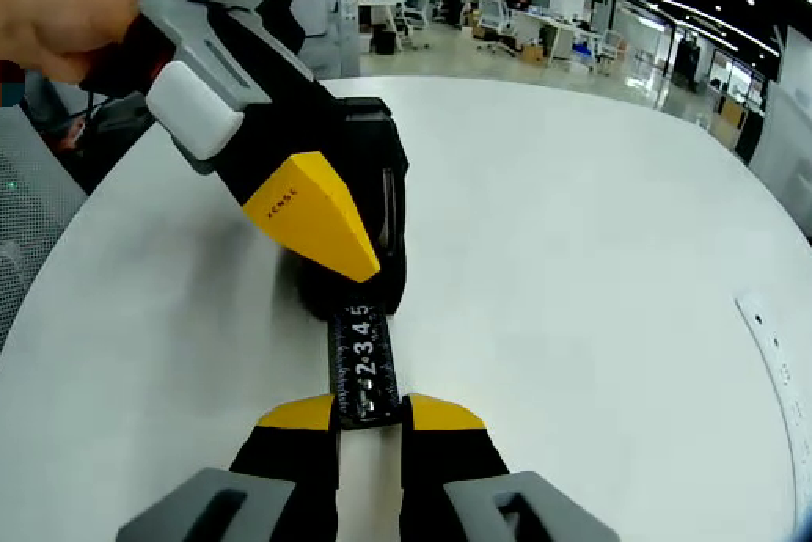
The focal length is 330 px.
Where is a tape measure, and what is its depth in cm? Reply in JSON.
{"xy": [363, 379], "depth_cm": 11.5}
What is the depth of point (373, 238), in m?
0.14
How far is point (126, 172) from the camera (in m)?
0.28
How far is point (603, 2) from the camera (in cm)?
342.8
